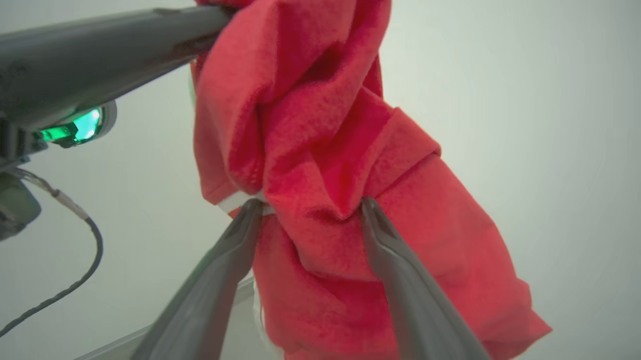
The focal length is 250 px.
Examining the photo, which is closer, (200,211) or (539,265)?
(539,265)

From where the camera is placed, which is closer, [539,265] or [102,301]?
[539,265]

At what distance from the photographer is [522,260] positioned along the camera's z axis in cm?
48.6

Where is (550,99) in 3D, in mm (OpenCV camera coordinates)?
(398, -174, 404)

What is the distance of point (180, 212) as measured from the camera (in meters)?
0.585

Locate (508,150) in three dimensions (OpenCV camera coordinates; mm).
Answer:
(366, -97, 465)

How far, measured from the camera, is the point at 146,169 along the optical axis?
20.68 inches

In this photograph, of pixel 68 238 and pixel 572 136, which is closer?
pixel 572 136

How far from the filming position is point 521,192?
46.5 cm

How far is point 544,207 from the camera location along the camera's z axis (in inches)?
17.50

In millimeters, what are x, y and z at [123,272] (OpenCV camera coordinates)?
(-456, 167, 555)

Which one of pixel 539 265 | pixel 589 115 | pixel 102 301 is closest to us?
pixel 589 115

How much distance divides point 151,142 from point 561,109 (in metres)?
0.781

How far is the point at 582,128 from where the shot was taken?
15.11 inches

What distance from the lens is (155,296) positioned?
24.06 inches

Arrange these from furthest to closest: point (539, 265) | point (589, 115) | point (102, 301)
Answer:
1. point (102, 301)
2. point (539, 265)
3. point (589, 115)

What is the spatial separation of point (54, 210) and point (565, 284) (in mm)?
1002

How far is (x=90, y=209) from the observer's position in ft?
1.622

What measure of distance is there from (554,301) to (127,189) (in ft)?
2.969

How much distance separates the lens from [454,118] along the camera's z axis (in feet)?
1.700

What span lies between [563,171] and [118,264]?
920 millimetres

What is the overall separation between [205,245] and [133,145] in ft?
0.971

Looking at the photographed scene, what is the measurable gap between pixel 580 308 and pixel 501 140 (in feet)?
1.153
